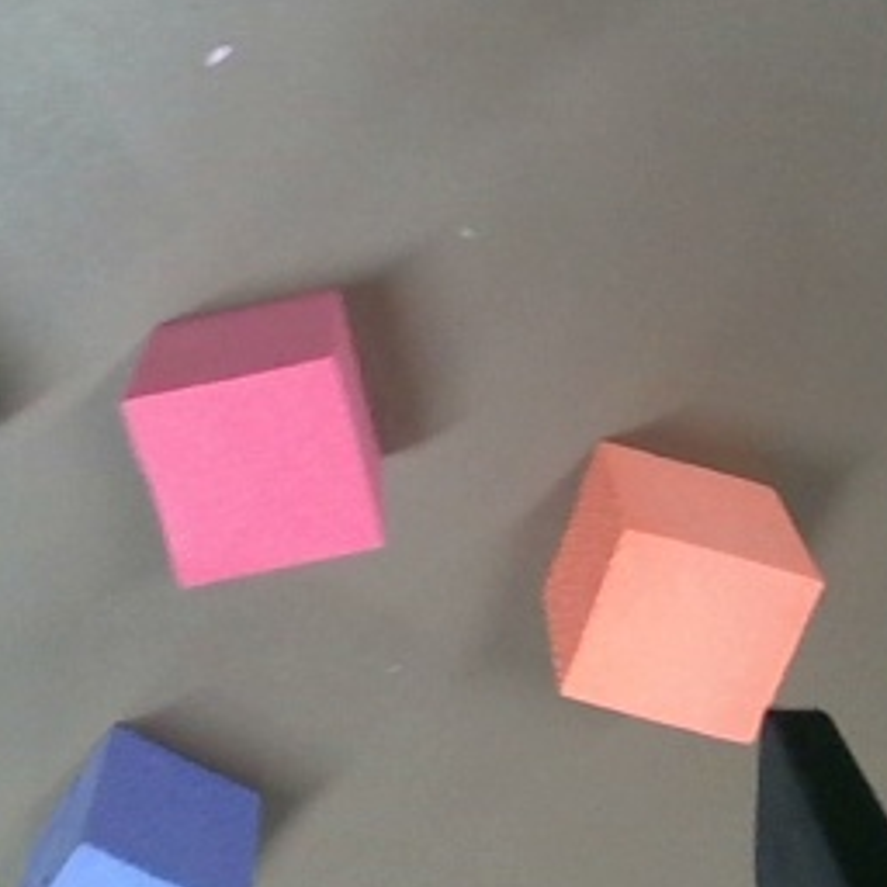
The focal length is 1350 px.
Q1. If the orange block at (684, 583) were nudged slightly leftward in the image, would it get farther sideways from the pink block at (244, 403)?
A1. no

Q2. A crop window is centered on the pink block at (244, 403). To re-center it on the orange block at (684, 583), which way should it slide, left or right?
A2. right

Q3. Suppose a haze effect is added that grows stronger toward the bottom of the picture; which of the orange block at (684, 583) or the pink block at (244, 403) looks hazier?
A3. the orange block

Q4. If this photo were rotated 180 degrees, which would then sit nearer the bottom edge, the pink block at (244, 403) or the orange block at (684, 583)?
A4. the pink block

